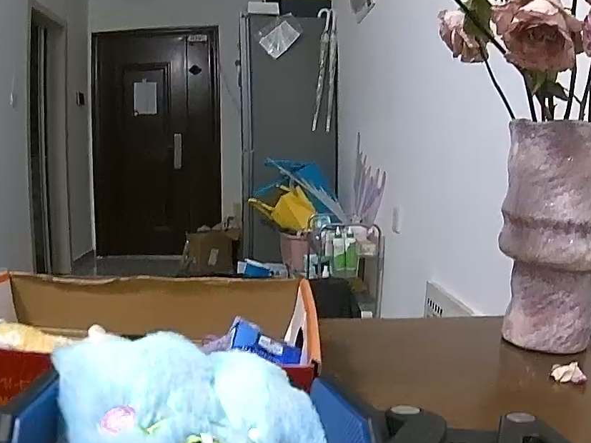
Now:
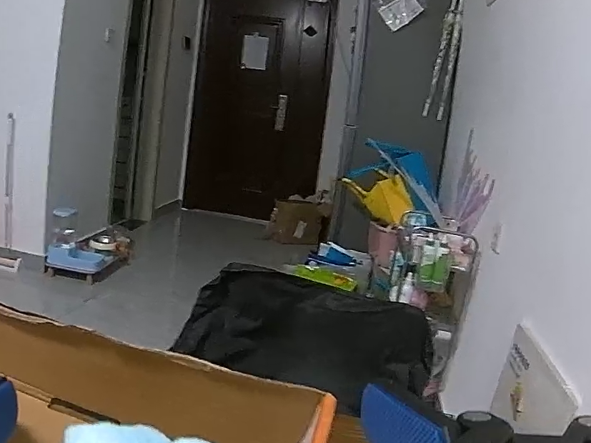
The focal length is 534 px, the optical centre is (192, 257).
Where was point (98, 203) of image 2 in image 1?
[25, 260]
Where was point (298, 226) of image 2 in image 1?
[211, 254]
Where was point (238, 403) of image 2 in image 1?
[250, 300]
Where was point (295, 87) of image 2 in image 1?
[187, 125]
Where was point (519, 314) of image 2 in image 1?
[426, 274]
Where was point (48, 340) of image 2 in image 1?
[115, 293]
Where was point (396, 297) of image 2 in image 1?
hidden
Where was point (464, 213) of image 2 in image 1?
[364, 207]
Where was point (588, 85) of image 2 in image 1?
[449, 77]
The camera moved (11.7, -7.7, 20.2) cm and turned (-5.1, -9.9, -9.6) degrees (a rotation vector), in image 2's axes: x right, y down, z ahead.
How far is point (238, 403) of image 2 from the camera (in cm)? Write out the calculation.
Same point in image 1: (250, 300)
Lens distortion: small
With the camera's turn undone = (250, 300) rotated by (5.1, 9.9, 9.6) degrees = (341, 270)
Disparity in y = 270 - 403 = -133 px
Pixels from centre = 270 - 257 = 13 px
Depth = (focal length * move down - pixels from centre * move ahead) / disparity = (534 * (-7.7) - 13 * 20.2) / (-133) = (-4111.8 - 262.6) / (-133) = -4374.4 / (-133) = 32.9 cm
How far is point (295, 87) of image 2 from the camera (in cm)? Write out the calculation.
Same point in image 1: (187, 125)
Lens distortion: too large to triangulate
Estimated depth: about 437.7 cm
